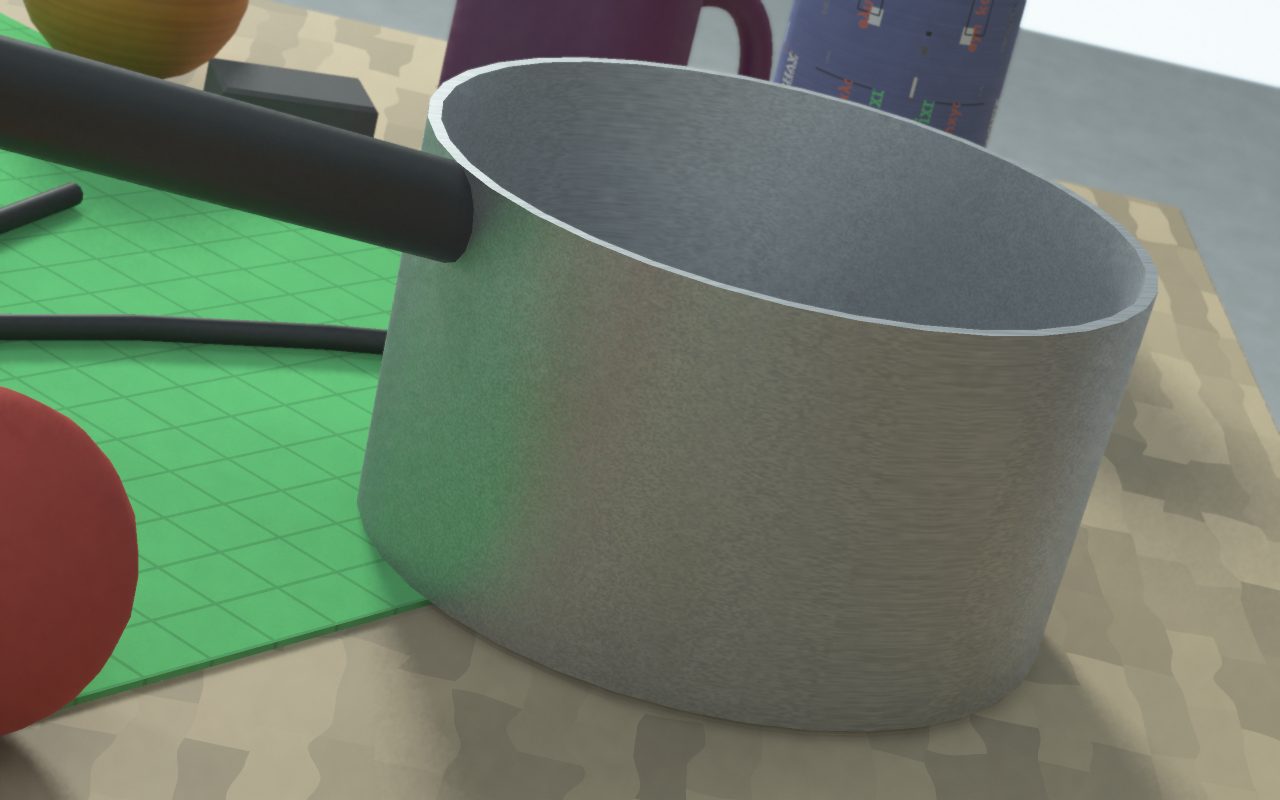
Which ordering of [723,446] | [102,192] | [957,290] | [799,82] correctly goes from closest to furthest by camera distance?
[723,446] < [957,290] < [102,192] < [799,82]

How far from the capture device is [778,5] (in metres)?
5.12

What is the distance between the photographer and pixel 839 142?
2.693 ft

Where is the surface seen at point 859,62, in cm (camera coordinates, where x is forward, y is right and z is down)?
(104.5, 7.0, -10.8)

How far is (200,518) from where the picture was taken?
0.73 meters

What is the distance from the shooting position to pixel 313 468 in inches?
30.42

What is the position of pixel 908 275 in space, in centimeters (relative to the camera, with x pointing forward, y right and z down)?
(82.3, 6.8, -3.1)

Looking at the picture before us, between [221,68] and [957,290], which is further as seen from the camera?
[221,68]

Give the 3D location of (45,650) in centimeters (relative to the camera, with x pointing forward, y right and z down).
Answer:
(59.1, -10.7, 4.5)

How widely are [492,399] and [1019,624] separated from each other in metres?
0.13

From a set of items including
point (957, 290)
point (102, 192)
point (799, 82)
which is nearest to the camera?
point (957, 290)

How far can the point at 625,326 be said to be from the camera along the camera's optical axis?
67.3cm

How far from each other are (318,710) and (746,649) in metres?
0.09

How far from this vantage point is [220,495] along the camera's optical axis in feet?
2.45

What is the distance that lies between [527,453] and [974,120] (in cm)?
40.4

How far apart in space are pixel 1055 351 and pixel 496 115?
0.16m

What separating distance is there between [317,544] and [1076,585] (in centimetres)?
20.0

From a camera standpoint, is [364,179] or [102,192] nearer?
[364,179]

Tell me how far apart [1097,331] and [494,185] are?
0.433 ft

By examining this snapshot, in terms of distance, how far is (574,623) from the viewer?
0.70m

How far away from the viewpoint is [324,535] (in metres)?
0.74

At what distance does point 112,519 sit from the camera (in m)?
0.60
